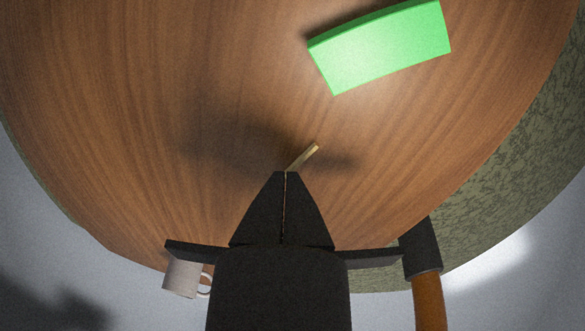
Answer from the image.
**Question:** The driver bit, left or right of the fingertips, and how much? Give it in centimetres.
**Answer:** right: 1.2 centimeters

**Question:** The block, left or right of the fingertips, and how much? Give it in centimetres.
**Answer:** right: 4.2 centimeters

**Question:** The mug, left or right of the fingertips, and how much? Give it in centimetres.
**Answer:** left: 18.5 centimeters

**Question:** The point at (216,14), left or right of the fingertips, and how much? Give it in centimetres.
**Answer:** left: 3.2 centimeters

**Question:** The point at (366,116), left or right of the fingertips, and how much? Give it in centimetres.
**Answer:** right: 4.9 centimeters

